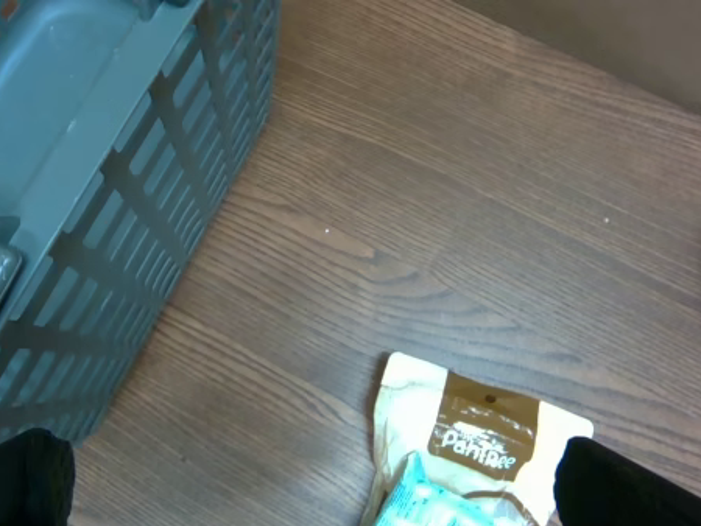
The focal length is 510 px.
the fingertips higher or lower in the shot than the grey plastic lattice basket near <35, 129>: lower
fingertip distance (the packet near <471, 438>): 0.289 m
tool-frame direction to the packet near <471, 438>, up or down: down
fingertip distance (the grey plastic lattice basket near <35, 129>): 0.427 m
